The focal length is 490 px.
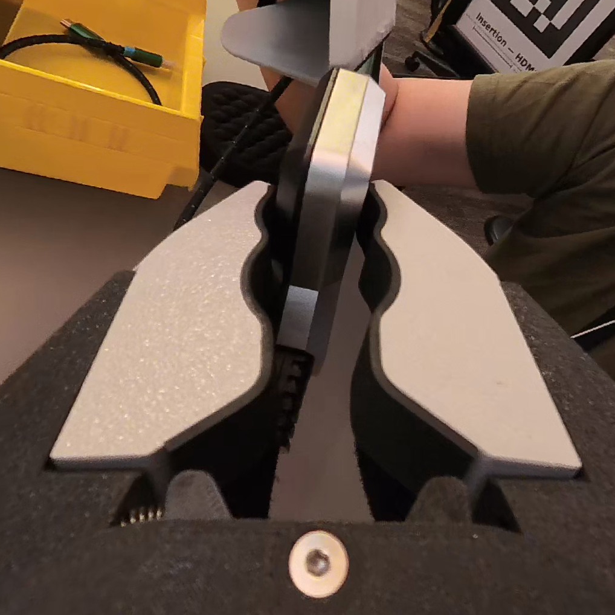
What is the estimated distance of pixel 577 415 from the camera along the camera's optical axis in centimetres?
7.1

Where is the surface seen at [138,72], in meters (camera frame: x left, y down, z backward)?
(0.149, -0.214, -0.407)

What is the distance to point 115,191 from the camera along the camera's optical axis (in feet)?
1.174

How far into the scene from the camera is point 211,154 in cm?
40.0

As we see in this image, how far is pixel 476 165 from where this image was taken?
1.375ft

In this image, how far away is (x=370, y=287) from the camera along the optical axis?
106 mm

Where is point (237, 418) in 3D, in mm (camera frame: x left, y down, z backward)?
(10, 14, -73)

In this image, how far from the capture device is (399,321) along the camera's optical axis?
85mm

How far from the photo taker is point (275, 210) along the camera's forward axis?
11.2 cm

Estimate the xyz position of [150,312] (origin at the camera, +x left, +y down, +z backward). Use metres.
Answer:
(0.027, -0.001, -0.087)

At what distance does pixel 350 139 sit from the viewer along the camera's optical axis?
0.324 ft

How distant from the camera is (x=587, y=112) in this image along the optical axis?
0.363 meters
